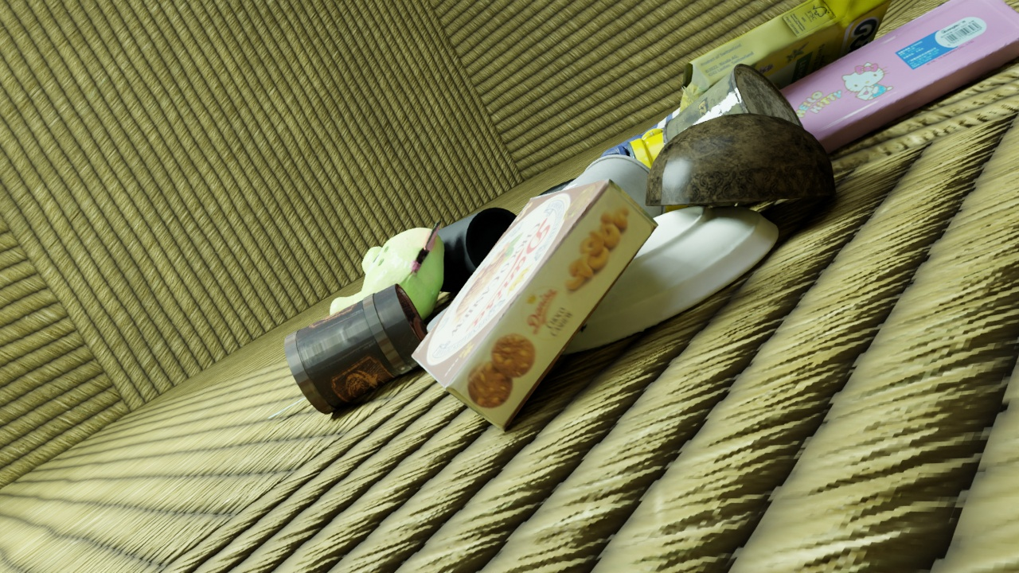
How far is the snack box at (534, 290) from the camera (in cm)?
45.3
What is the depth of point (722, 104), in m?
0.542
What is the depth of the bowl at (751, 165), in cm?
48.8
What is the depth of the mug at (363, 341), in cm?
66.8
